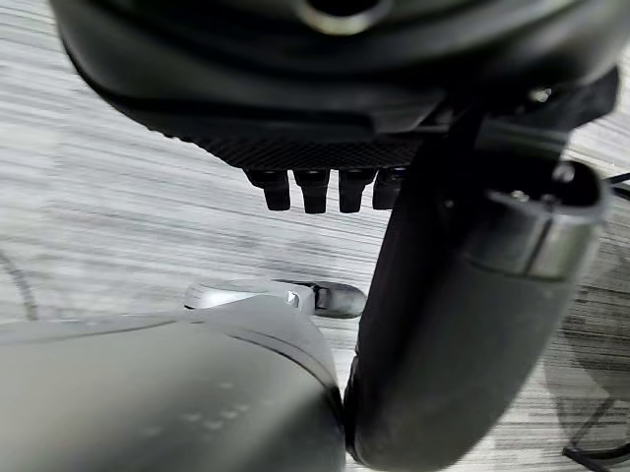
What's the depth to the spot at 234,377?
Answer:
~87 mm
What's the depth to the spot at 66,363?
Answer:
~78 mm
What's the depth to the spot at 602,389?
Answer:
~788 mm
